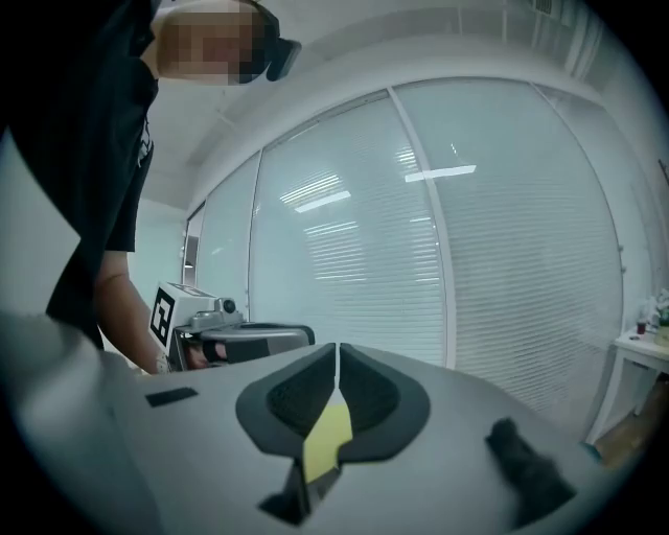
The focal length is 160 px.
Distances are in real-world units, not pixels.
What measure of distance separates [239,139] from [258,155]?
74.5 cm

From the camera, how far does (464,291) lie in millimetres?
487

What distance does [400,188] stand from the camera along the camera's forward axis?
24.91 inches

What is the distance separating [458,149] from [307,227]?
2.780 feet

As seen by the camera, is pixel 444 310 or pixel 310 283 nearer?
pixel 444 310

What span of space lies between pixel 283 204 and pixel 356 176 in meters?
0.49

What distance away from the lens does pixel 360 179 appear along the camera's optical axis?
725mm

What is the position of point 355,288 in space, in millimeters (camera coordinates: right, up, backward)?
(83, -99, -684)

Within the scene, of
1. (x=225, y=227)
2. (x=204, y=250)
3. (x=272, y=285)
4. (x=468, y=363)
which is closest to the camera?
(x=468, y=363)

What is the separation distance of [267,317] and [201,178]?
2.61 m

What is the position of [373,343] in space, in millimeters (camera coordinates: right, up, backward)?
(156, -328, -625)

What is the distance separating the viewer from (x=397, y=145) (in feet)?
2.13

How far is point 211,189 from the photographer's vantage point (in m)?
1.51

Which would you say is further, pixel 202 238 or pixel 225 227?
pixel 202 238

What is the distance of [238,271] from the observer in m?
1.07

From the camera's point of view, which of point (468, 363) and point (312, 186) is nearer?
point (468, 363)

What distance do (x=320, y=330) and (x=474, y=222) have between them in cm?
82.5

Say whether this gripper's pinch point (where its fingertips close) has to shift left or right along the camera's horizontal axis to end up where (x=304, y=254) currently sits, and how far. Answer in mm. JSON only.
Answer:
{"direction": "left", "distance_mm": 164}

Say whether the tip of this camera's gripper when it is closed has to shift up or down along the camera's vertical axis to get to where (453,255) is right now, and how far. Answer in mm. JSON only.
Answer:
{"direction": "up", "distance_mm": 95}

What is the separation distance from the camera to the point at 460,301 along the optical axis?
488 millimetres

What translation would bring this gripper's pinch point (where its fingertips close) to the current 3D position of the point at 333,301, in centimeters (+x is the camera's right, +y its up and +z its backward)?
(-0.7, -11.0, -61.7)

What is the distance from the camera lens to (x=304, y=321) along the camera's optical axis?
78.6 centimetres

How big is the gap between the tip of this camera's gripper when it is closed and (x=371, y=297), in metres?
0.57

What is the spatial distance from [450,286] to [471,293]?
3.52 inches

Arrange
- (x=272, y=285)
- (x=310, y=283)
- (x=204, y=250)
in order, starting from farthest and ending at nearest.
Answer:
(x=204, y=250) → (x=272, y=285) → (x=310, y=283)

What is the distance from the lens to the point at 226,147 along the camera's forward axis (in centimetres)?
157.4

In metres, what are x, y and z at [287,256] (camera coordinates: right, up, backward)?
(-0.279, 0.057, -0.873)
